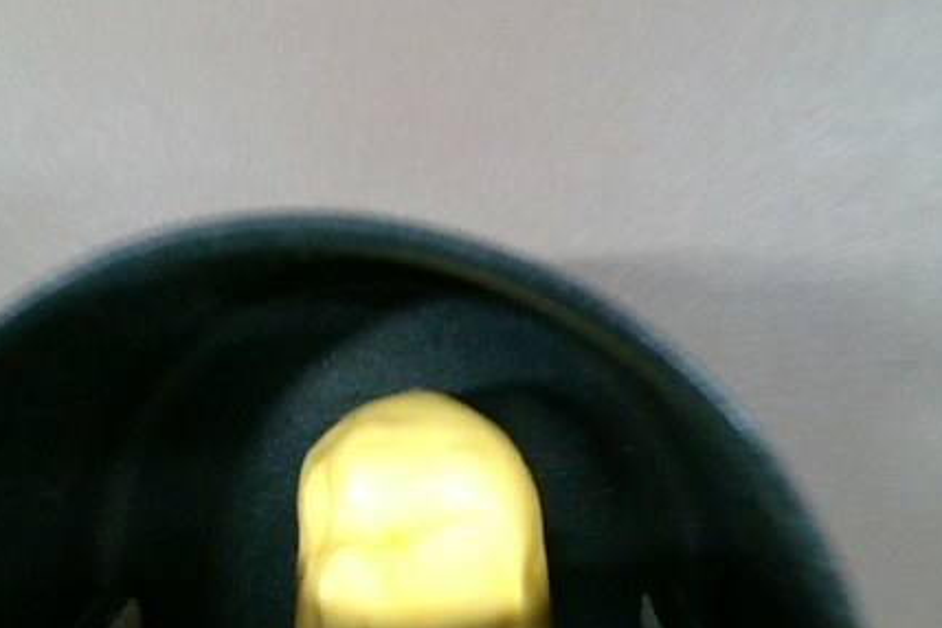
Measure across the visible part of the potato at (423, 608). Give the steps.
Physical span ≈ 4.6 cm
Endpoints: (297, 608), (550, 608)
Span in the image = 550 - 297 = 253 px
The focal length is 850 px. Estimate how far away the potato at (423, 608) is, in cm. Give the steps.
Depth = focal length · physical span / span in the image = 850 · 4.6 / 253 = 15.5 cm
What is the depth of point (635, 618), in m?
0.19
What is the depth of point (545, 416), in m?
0.19
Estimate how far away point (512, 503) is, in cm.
15.4
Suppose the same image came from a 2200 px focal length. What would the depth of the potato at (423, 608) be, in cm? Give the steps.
Depth = focal length · physical span / span in the image = 2200 · 4.6 / 253 = 40.0 cm
